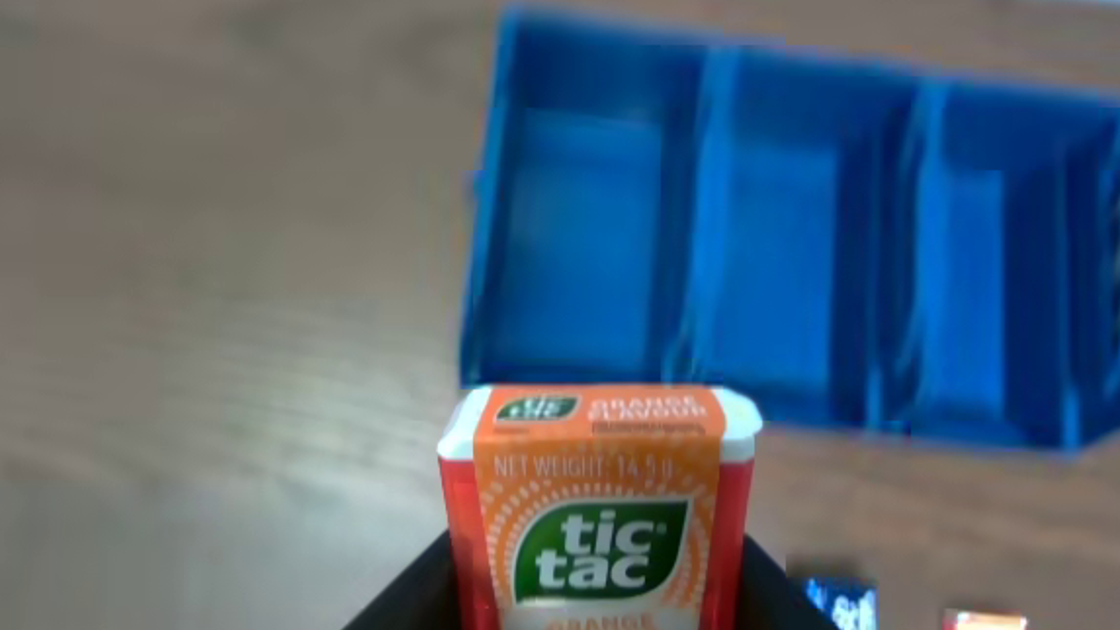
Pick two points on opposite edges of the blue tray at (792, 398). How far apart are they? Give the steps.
Actual span ~ 16.9 cm
Edges: (795, 425), (838, 60)
Span in the image = sqrt((838 - 795)**2 + (425 - 60)**2) = 368 px
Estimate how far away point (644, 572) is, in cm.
7.1
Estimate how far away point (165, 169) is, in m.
0.323
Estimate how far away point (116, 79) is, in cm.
32.7
